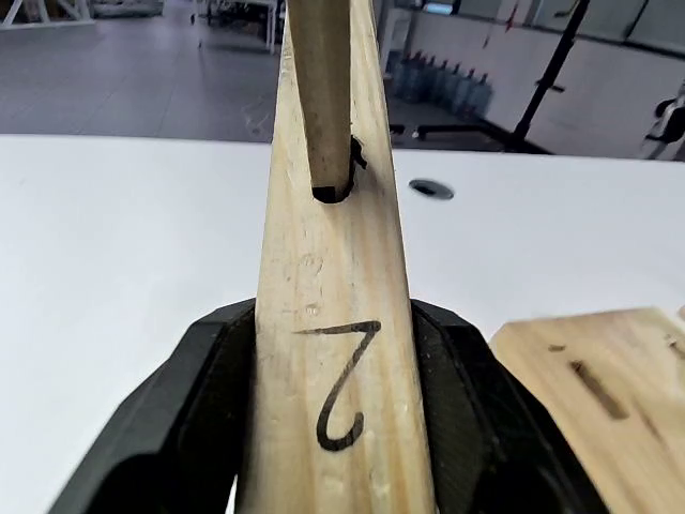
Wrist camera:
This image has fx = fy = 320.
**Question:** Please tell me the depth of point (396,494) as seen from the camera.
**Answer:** 6.6 centimeters

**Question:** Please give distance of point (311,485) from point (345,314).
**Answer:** 3.8 centimeters

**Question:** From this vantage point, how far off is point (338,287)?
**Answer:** 8.6 centimeters

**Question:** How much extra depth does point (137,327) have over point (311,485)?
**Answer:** 13.5 centimeters

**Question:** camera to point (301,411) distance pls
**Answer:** 7.4 centimeters

